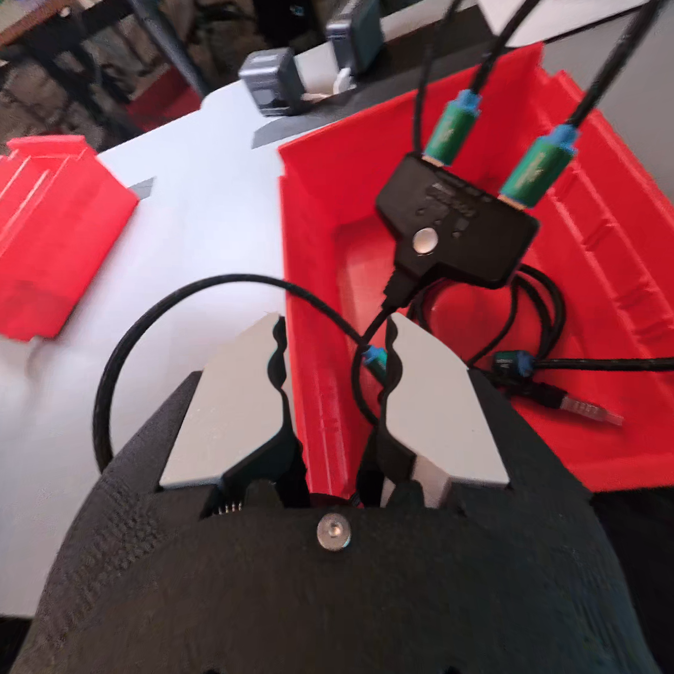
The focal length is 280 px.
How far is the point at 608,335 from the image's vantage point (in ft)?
0.626

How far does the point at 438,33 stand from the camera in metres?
0.215

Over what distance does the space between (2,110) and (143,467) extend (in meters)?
4.698

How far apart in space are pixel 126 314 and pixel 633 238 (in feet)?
1.737

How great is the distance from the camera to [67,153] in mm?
441

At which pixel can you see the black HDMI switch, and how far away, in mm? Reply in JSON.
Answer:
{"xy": [456, 233], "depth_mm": 157}

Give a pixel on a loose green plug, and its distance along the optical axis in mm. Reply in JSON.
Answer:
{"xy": [510, 364], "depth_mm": 209}

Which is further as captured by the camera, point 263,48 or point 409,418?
point 263,48

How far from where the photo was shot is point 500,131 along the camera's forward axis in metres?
0.248

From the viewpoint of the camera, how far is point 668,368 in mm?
139

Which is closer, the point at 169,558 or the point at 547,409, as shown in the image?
the point at 169,558

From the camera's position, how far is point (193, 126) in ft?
1.665

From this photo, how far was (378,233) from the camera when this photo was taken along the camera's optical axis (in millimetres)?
312

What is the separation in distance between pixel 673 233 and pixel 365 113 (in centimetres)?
21.4

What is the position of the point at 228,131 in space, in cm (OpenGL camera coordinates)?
(-17.8, 33.6, -46.3)

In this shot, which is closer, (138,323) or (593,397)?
(138,323)

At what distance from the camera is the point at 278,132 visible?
0.422m

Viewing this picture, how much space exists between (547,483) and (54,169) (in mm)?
769

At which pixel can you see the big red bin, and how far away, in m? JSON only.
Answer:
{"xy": [317, 255], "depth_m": 0.268}

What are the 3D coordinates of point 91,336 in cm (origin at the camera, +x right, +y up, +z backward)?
(-35.6, 0.1, -41.0)
